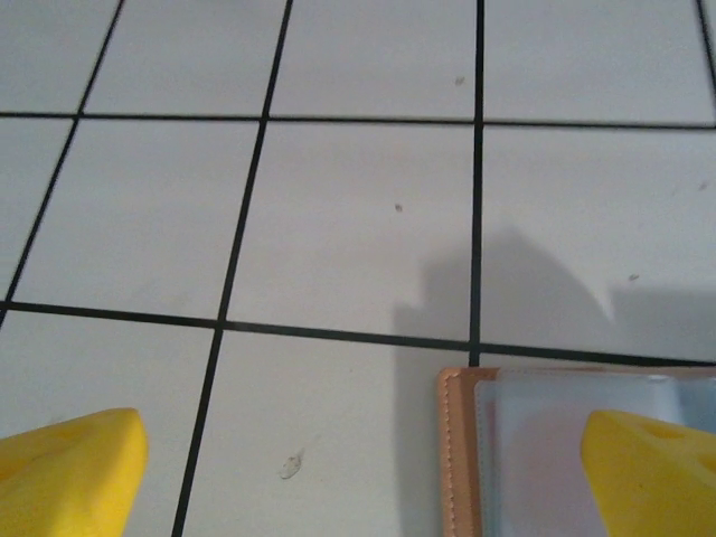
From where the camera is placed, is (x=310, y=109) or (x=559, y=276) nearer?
(x=559, y=276)

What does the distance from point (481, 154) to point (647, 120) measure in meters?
0.072

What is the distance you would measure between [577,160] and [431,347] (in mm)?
101

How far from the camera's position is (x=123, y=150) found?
8.42 inches

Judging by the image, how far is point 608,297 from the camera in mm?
165

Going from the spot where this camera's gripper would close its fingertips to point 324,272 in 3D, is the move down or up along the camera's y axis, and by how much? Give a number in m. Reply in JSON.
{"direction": "up", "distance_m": 0.034}

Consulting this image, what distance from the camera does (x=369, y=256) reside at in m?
0.181

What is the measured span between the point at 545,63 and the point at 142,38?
0.209 metres

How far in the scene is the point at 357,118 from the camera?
8.07 inches

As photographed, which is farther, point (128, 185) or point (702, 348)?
point (128, 185)

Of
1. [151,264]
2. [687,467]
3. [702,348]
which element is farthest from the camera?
[151,264]

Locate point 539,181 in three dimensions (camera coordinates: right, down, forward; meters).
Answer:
(0.077, -0.037, 0.184)

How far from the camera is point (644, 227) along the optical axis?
6.77 inches

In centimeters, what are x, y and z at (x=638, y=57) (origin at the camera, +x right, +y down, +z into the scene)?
(12.8, -9.7, 19.9)

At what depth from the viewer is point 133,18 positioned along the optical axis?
245mm

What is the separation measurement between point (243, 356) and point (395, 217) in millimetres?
83

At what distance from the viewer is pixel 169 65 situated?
229 mm

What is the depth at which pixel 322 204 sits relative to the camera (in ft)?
0.628

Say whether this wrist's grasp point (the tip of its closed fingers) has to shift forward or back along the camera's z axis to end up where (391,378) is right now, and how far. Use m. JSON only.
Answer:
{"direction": "forward", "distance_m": 0.070}

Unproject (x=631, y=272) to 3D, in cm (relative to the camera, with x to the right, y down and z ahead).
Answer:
(10.5, 0.1, 16.7)

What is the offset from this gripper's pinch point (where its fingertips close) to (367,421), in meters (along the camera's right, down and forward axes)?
(0.003, 0.020, 0.066)

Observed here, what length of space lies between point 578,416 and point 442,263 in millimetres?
73

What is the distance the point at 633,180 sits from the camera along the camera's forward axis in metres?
0.179

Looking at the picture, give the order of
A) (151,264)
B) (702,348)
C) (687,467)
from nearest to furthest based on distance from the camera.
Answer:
(687,467), (702,348), (151,264)

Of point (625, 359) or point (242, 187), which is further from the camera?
point (242, 187)

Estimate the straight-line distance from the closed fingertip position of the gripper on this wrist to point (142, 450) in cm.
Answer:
4.8

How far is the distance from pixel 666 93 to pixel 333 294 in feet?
0.555
